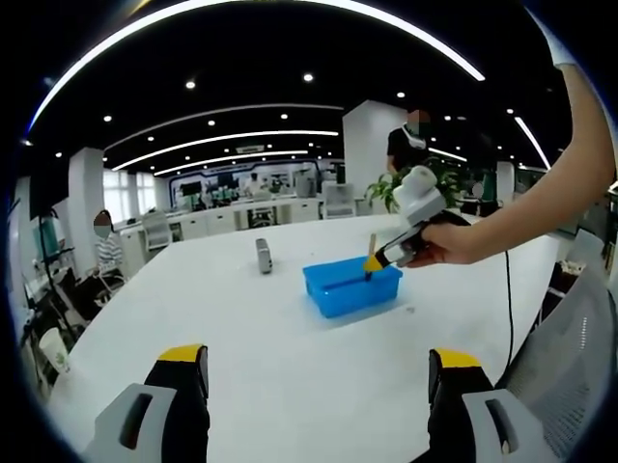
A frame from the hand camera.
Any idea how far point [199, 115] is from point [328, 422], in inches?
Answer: 172.5in
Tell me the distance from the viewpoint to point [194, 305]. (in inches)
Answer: 14.7in
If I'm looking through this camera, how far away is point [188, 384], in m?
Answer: 0.056m
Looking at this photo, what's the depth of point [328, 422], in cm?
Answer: 15.6cm
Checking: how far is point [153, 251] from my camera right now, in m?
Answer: 2.179m
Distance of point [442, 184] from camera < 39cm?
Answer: no
